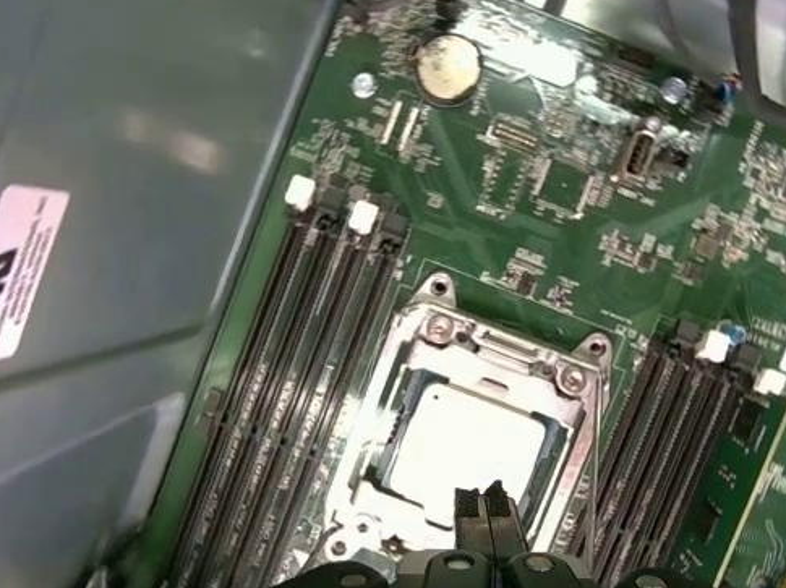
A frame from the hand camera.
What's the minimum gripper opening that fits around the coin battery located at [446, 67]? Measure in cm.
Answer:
It measures about 2.1 cm.
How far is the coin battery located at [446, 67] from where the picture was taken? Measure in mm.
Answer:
It's 203 mm away.
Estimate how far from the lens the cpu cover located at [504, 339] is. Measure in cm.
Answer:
Estimated at 20.7 cm.
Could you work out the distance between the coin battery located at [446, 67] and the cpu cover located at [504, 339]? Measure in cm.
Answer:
I'd say 8.8 cm.
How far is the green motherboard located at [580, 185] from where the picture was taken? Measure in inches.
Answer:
The camera is 8.3 in from the green motherboard located at [580, 185].
